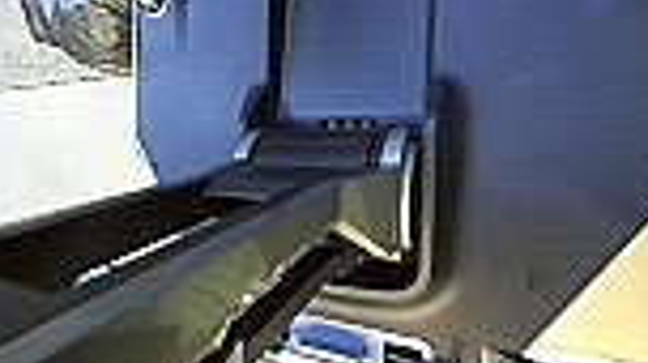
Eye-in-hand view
In this image, the depth of the spot at pixel (471, 117) is roughly 0.376 m.
The spot at pixel (40, 96) and the spot at pixel (628, 202) are 1.436 m apart.
From the viewpoint of this photo, the spot at pixel (40, 96) is 1.167 m away.
